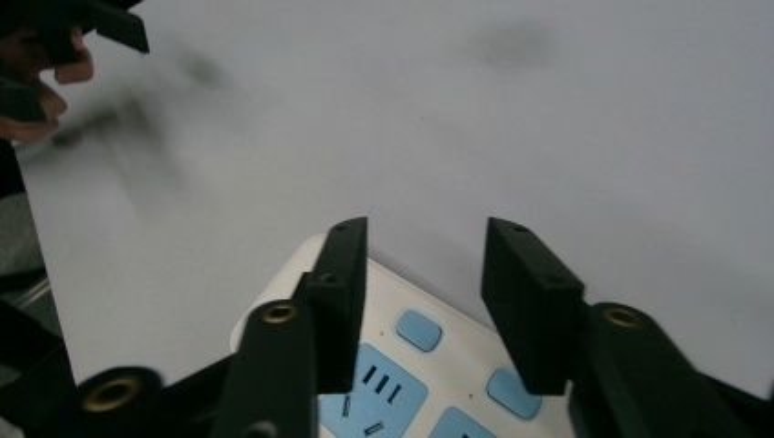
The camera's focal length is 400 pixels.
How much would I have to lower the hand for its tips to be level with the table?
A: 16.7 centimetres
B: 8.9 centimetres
B
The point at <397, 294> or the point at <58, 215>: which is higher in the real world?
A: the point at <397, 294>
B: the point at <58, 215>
A
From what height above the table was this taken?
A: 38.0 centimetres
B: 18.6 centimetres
B
